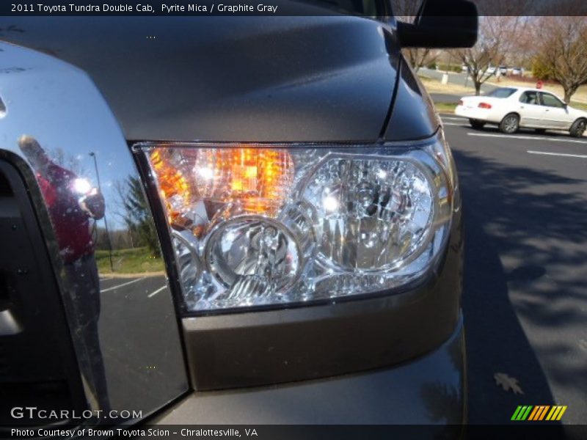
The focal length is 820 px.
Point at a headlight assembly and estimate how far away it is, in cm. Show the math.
Pixel: (301, 218)
Opposite edges: (169, 224), (450, 213)
Size in pixels = sqrt((450 - 169)^2 + (224 - 213)^2) = 281 px
Physical size: about 44.0 cm
Depth = focal length * physical size / size in pixels = 820 * 44.0 / 281 = 128.4 cm
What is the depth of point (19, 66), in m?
1.19
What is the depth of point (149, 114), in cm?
122.9
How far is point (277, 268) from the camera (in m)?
1.29
